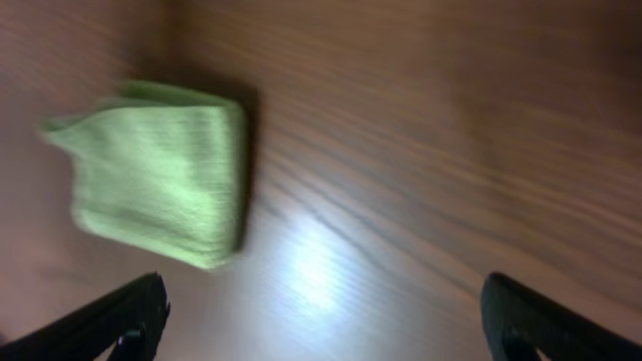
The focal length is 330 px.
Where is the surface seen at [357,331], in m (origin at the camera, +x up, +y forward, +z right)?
(-0.109, 0.232, 0.028)

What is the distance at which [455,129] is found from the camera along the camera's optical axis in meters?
0.190

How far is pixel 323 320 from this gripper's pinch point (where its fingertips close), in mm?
165

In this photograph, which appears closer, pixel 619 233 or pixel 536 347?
pixel 536 347

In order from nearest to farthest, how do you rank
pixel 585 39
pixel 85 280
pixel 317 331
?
pixel 585 39 < pixel 317 331 < pixel 85 280

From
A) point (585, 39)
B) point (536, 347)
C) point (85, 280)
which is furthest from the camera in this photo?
point (85, 280)

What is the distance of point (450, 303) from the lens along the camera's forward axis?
0.203 m

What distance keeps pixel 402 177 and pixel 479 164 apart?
0.045m

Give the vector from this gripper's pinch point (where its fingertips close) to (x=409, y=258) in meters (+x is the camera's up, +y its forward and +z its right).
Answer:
(-0.017, 0.116, 0.060)

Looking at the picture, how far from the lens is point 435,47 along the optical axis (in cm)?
18.9

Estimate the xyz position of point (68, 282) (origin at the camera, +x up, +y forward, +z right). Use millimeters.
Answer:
(-124, 388, -300)

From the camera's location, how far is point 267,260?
258mm

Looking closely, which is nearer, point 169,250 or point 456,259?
point 456,259

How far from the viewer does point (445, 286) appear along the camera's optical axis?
20.3cm

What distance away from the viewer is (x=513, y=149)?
0.179 m

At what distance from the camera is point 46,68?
0.353m

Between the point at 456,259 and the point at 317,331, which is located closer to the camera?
the point at 456,259

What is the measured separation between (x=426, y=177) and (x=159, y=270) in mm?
264

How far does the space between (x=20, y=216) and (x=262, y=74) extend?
0.405m

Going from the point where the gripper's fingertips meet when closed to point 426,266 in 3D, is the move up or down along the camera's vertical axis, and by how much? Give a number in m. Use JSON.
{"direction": "down", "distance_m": 0.021}

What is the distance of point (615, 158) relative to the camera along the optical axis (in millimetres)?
161

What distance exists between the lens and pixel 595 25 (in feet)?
0.518

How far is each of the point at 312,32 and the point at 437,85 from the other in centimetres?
9.1

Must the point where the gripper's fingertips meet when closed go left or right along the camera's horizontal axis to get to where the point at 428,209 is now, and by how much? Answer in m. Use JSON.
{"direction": "right", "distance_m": 0.069}

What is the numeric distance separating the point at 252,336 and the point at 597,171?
0.870 feet

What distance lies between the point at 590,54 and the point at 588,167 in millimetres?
57

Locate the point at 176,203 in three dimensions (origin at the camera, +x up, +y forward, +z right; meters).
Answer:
(-0.019, 0.252, -0.110)
